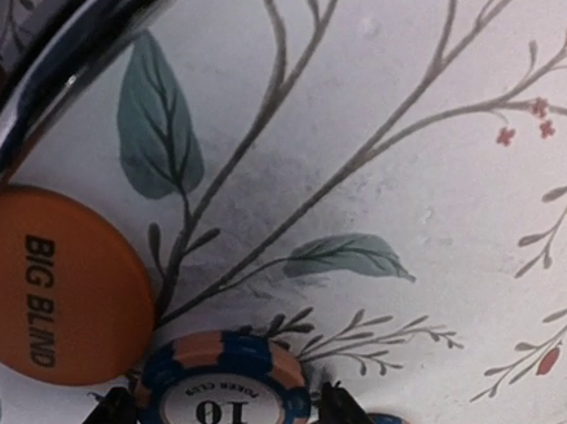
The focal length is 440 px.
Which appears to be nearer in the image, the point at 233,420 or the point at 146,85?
the point at 146,85

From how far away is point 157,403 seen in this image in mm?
88

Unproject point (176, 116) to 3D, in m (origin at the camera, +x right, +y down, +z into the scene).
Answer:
(-0.017, -0.016, 0.070)

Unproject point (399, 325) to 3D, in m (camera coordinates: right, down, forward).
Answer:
(0.026, 0.025, 0.093)

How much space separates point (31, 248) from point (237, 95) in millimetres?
48

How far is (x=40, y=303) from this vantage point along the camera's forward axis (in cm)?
7.8

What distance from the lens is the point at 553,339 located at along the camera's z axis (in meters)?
0.10

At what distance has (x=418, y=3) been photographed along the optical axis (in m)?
0.07

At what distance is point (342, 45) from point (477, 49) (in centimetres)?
2.5

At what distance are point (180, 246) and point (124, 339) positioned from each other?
2.4 centimetres

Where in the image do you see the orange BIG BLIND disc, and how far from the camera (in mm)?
[49,285], 77 mm

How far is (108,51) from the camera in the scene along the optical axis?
57 mm

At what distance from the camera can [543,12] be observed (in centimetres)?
6.8

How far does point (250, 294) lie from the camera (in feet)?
0.28

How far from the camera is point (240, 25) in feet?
0.21

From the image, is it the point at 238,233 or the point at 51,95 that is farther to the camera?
the point at 238,233

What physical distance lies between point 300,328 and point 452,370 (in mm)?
44
